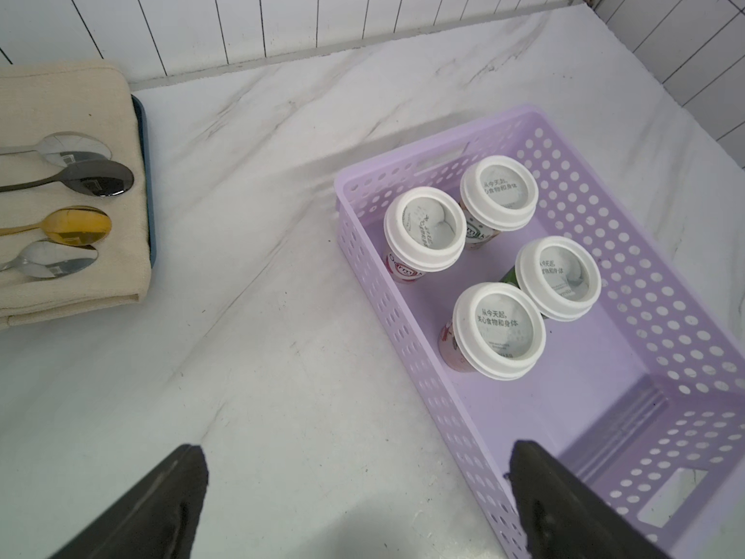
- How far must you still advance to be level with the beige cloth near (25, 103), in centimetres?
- 28.2 cm ahead.
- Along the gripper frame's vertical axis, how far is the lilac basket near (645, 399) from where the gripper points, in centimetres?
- Go 17.2 cm down.
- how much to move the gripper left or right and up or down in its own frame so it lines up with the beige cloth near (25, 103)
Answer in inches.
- Shift 12.1 in to the left and 3.2 in up.
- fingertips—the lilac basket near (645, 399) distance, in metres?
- approx 0.394 m
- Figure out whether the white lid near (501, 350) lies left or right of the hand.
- Right, no doubt.
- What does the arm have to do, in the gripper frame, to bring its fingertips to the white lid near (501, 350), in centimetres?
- In the end effector's own frame, reaching the white lid near (501, 350) takes a move of 11.8 cm to the right, 7.5 cm down and 13.4 cm forward.
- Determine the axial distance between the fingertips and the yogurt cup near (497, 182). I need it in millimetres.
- 247 mm ahead.
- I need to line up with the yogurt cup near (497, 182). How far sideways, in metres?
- Roughly 0.143 m to the right.
